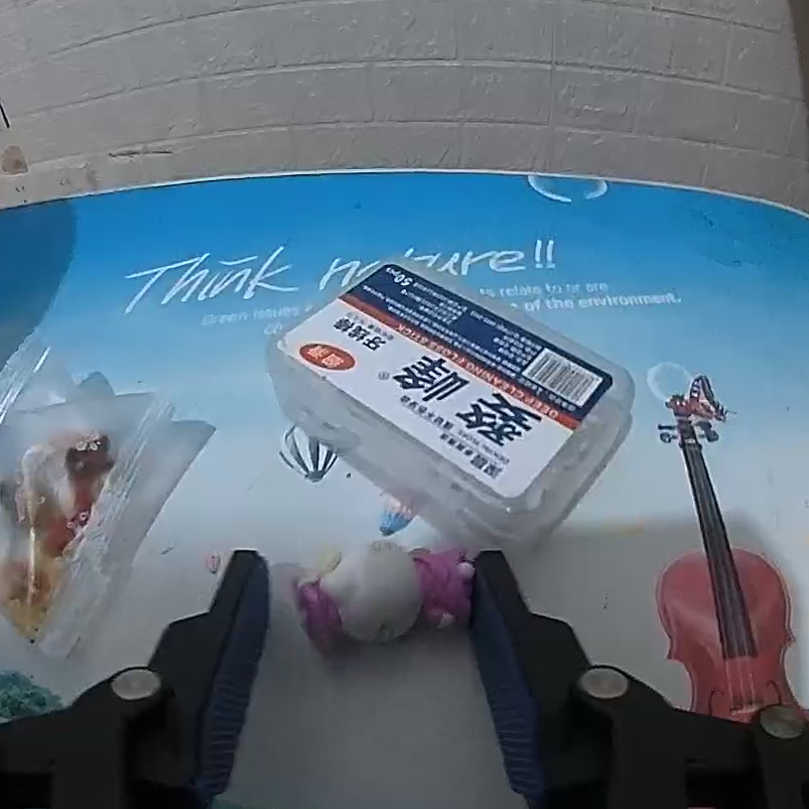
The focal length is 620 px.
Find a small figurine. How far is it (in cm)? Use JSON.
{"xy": [371, 593], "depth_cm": 10.8}
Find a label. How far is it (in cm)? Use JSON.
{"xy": [489, 393], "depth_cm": 13.3}
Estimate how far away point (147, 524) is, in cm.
14.6
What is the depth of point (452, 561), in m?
0.118
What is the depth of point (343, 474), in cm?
15.3
